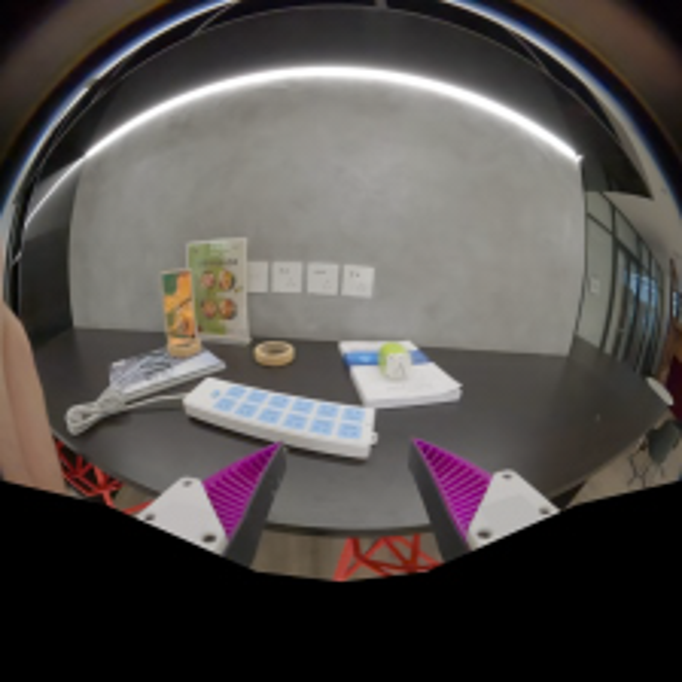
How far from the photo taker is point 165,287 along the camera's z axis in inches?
24.59

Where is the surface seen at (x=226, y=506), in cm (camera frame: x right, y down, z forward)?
(-4.6, 6.7, 8.3)

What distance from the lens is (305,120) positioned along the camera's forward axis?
651 mm

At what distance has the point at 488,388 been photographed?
64.0 centimetres

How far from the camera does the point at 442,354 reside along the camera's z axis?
0.856 m

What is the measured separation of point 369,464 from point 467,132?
1059 millimetres

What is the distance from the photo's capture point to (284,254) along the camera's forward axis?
0.817 meters

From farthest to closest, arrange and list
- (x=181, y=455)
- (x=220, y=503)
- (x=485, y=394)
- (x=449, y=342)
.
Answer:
(x=449, y=342) → (x=485, y=394) → (x=181, y=455) → (x=220, y=503)

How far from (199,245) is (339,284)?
1.620 feet

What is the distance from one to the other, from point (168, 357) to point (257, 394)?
0.389 m

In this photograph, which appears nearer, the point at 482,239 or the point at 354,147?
the point at 354,147

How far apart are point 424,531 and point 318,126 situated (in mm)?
1054

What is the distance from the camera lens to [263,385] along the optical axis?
61.5cm

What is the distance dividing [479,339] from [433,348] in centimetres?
19.4

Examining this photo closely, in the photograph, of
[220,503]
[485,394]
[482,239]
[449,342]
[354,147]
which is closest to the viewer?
[220,503]

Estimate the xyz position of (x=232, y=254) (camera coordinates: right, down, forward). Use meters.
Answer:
(-0.341, -0.270, 0.759)

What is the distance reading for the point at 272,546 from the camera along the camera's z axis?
39.68 inches

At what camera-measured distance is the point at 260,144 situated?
2.232 feet

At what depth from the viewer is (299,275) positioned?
2.759ft

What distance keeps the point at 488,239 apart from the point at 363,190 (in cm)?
46.3

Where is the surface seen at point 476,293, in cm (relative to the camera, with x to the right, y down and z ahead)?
(47.8, -16.5, 85.1)

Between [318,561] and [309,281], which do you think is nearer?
[309,281]

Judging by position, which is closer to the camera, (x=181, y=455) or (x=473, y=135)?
(x=181, y=455)
